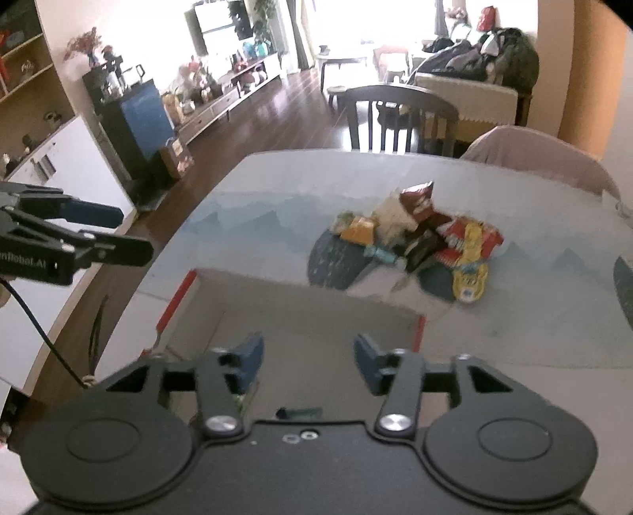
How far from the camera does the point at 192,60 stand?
7.749 feet

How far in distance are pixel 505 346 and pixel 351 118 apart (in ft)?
3.33

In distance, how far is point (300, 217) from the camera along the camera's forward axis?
534 mm

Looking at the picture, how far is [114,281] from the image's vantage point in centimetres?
158.9

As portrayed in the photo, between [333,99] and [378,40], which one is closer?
[333,99]

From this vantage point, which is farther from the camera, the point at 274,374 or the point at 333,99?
the point at 333,99

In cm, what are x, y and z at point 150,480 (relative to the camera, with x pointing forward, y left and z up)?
(3.6, 2.9, -3.7)

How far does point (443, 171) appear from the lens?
1.851 ft

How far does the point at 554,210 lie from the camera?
17.69 inches

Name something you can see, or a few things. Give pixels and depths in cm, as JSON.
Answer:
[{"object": "cardboard box", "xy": [300, 312], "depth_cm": 33.8}]

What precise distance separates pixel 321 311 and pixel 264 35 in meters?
4.50

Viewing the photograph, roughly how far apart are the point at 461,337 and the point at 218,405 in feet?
1.18

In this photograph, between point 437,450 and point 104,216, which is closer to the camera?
point 437,450

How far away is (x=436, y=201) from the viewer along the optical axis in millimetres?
509

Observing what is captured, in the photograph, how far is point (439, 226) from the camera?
0.45 meters

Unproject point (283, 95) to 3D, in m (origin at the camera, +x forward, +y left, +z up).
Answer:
(3.307, 0.388, 2.270)

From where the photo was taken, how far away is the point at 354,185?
22.49 inches

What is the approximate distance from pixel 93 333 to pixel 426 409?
5.855 ft
